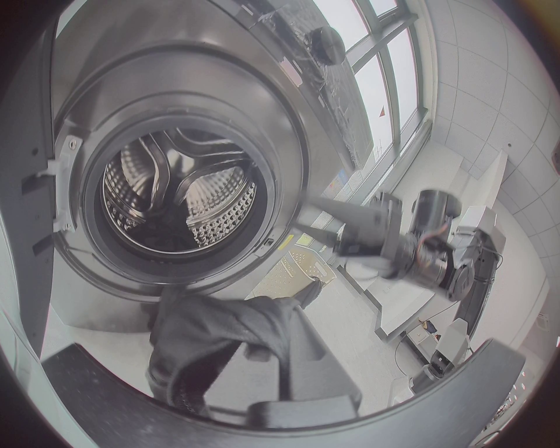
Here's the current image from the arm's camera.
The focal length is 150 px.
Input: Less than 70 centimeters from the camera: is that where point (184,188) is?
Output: Yes
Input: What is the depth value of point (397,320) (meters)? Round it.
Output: I'd say 1.22 meters.
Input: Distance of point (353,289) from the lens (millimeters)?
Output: Somewhere near 2057 millimeters.
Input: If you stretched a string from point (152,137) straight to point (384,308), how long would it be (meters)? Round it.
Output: I get 2.75 meters.
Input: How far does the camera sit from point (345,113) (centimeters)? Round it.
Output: The depth is 22 centimeters.
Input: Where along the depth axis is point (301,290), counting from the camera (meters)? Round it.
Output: 0.65 meters, roughly.
